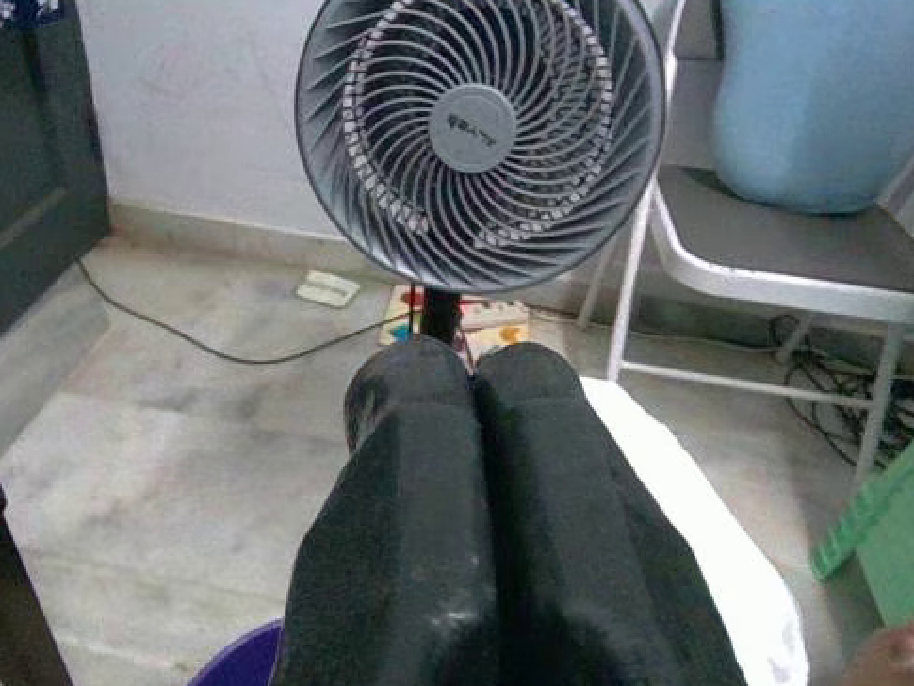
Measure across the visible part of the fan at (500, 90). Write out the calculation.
Physical size ~ 25.3 cm
Endpoints: (321, 200), (640, 6)
Size in the image = sqrt((640 - 321)**2 + (200 - 6)**2) = 373 px
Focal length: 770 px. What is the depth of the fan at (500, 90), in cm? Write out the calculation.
Depth = focal length * physical size / size in the image = 770 * 25.3 / 373 = 52.2 cm
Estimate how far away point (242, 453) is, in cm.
113.5
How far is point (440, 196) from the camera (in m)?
0.56
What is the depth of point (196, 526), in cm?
103.0
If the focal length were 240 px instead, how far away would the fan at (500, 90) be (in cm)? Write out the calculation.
Depth = focal length * physical size / size in the image = 240 * 25.3 / 373 = 16.3 cm
